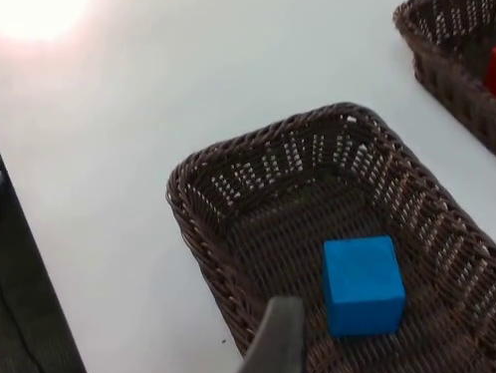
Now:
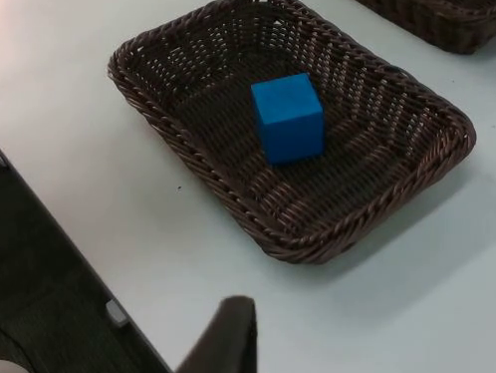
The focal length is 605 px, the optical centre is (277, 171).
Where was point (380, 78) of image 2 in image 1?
[480, 257]
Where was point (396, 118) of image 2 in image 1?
[493, 310]
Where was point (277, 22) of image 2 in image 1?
[363, 146]
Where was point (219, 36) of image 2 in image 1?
[296, 153]
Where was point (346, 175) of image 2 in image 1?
[420, 369]
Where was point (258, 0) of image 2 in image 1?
[346, 118]
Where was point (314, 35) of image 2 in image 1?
[404, 177]
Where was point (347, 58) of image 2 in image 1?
[441, 219]
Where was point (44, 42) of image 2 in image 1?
[107, 118]
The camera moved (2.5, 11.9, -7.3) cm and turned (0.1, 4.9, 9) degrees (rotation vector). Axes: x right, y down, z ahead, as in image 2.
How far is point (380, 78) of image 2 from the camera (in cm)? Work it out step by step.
In image 1: (480, 257)
Lens distortion: small
With the camera's turn undone = (480, 257) rotated by (-0.1, -4.9, -9) degrees = (435, 228)
Parallax in y = 228 − 78 = 150 px
Pixels from centre = 228 − 171 = 57 px
Depth = (focal length × move down − pixels from centre × move ahead) / parallax = (605 × 11.9 − 57 × (-7.3)) / 150 = (7199.5 − (-416.1)) / 150 = 7615.6 / 150 = 50.8 cm
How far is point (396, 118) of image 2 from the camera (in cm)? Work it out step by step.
In image 1: (493, 310)
Lens distortion: small
With the camera's turn undone = (493, 310) rotated by (-0.1, -4.9, -9) degrees = (455, 277)
Parallax in y = 277 − 118 = 159 px
Pixels from centre = 277 − 171 = 106 px
Depth = (focal length × move down − pixels from centre × move ahead) / parallax = (605 × 11.9 − 106 × (-7.3)) / 159 = (7199.5 − (-773.8)) / 159 = 7973.3 / 159 = 50.1 cm
